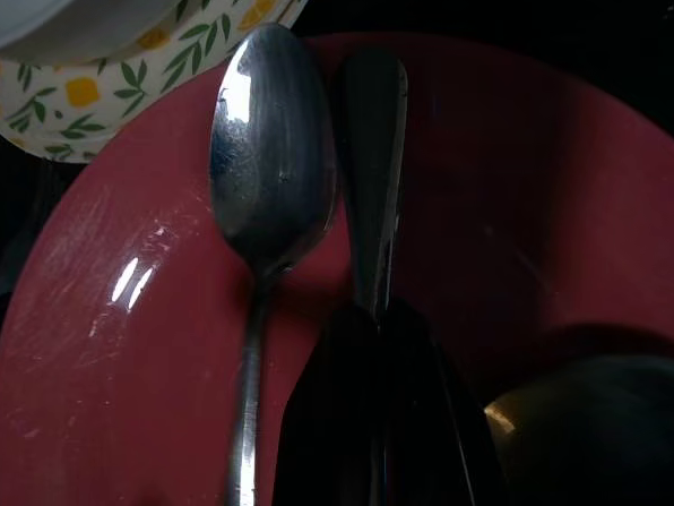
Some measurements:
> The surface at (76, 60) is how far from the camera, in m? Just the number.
0.166
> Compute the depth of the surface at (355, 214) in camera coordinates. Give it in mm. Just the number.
103
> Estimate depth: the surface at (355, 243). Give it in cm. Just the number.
10.2
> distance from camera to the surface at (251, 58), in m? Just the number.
0.113
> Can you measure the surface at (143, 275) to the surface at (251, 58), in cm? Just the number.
7.7
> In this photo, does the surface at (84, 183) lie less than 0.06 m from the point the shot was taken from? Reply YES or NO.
NO
